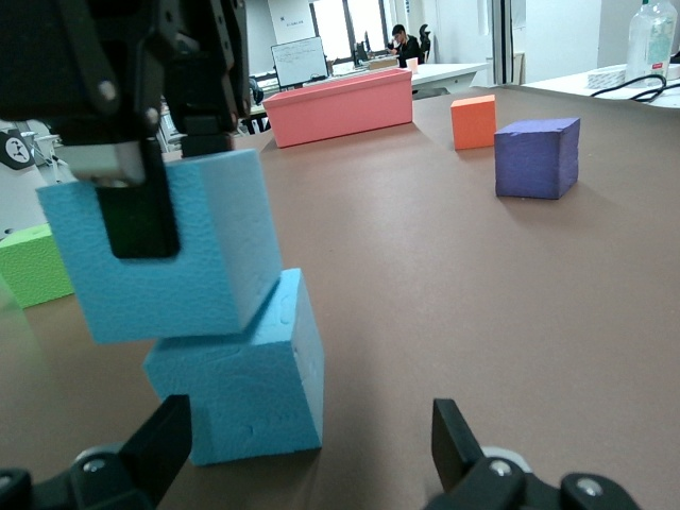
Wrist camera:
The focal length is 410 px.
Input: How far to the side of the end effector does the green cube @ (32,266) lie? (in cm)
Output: 26.9 left
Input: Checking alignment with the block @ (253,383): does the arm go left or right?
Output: left
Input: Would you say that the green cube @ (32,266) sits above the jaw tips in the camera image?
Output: yes
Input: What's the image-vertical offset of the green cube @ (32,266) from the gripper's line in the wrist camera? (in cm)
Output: 2.7 up
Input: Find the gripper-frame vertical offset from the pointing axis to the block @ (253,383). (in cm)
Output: 1.0 up
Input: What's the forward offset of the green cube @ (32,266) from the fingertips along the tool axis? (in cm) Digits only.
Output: 21.3
